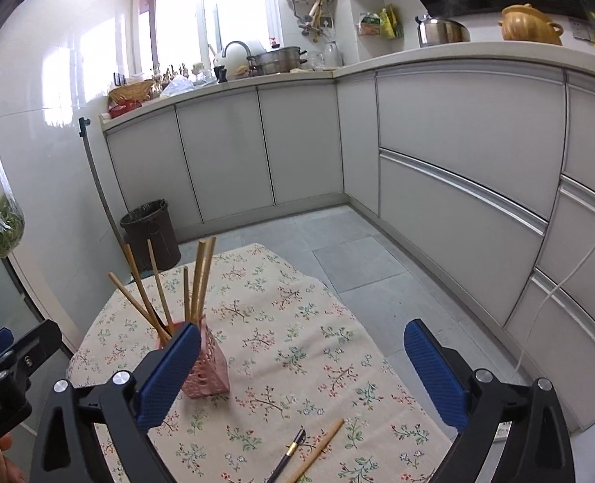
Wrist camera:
Q: Can the camera see the wooden chopstick right now?
A: Yep
Q: Can you see the grey tiled floor?
A: Yep
Q: Camera distance of the point at (x=254, y=45)?
A: Roughly 123.8 centimeters.
